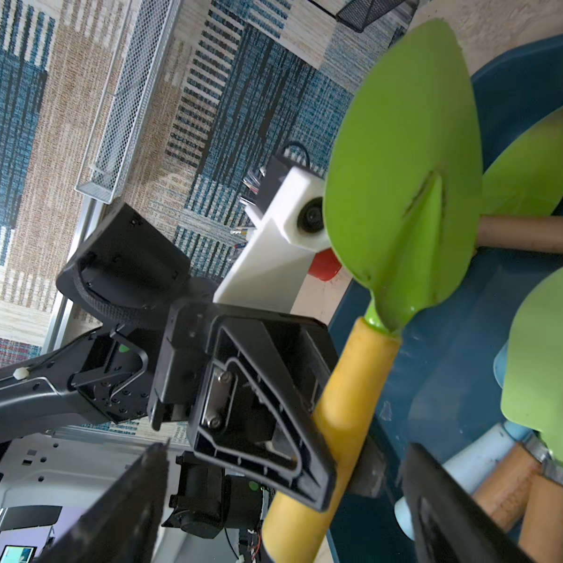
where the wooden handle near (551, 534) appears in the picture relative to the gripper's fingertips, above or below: below
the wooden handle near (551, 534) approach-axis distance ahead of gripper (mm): 29
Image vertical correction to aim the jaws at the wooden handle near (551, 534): down
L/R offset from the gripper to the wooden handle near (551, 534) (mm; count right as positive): 136
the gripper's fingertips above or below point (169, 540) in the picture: above
